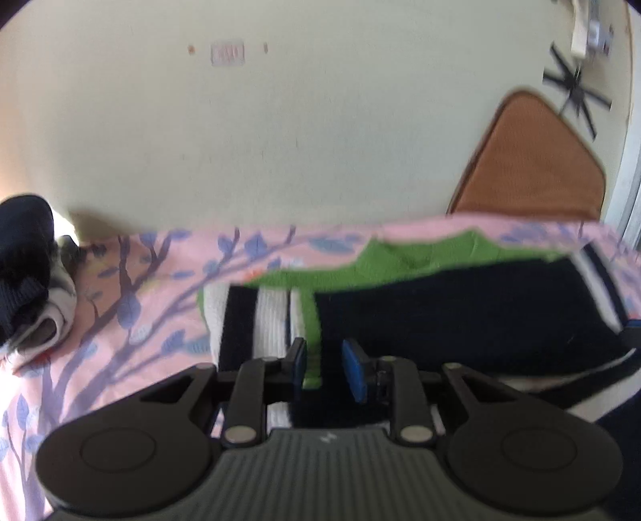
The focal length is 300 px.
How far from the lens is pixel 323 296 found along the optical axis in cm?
20.7

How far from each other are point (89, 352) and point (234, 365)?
14.2cm

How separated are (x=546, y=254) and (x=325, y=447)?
0.330m

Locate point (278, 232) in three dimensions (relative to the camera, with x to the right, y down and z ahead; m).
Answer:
(-0.058, -0.050, 0.343)

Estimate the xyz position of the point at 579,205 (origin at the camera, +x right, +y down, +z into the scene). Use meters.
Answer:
(0.461, -0.128, 0.394)

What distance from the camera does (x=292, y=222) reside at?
1.167 feet

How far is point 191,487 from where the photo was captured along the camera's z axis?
42mm

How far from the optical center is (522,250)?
283 millimetres

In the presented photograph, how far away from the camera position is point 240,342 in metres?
0.172

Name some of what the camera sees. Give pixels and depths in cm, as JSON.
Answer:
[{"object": "pink bedsheet", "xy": [132, 288], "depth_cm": 25.3}, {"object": "cream wall", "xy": [280, 140], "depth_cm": 29.6}, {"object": "striped garment", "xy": [440, 316], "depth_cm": 19.0}]

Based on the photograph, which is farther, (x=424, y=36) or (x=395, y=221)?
(x=395, y=221)

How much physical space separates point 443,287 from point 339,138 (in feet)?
0.650

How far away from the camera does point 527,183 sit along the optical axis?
35.5 centimetres

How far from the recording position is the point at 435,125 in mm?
310

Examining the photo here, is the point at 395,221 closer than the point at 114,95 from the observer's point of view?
No

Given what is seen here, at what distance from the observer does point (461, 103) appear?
11.62 inches

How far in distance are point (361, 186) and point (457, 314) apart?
0.678 ft

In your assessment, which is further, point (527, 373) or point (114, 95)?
point (114, 95)
